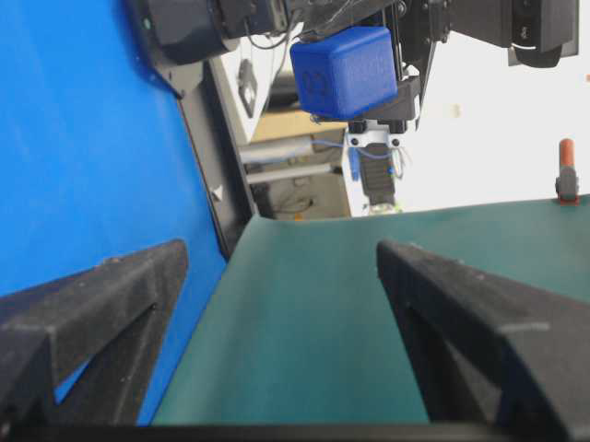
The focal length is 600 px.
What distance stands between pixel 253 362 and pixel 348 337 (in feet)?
0.391

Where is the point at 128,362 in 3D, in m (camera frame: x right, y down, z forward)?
(-0.034, 0.028, 0.125)

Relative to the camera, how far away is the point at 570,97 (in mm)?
2836

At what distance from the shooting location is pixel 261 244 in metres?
0.962

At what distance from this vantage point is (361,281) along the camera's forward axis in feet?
2.728

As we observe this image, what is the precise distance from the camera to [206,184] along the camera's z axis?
0.859m

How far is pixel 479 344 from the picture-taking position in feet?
0.354

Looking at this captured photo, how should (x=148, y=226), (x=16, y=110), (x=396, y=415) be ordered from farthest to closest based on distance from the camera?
(x=148, y=226), (x=396, y=415), (x=16, y=110)

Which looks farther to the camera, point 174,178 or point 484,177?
point 484,177

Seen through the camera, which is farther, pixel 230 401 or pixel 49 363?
pixel 230 401

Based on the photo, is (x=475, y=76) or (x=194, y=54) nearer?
(x=194, y=54)

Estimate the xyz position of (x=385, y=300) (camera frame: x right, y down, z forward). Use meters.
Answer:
(0.123, 0.093, 0.783)

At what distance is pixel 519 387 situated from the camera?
9.2 cm

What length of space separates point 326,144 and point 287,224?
1.781m

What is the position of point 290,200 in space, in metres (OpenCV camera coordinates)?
(-0.002, -0.165, 3.418)

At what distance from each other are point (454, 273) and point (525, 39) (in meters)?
0.323

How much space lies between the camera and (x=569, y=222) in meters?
0.888

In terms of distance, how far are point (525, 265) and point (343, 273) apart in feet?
0.807

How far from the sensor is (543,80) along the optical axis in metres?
2.843

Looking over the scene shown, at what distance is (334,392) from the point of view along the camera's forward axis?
64.9 cm

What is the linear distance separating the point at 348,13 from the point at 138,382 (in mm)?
259

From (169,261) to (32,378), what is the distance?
6.0 centimetres

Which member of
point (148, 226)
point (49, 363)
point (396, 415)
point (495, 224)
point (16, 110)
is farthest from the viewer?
point (495, 224)
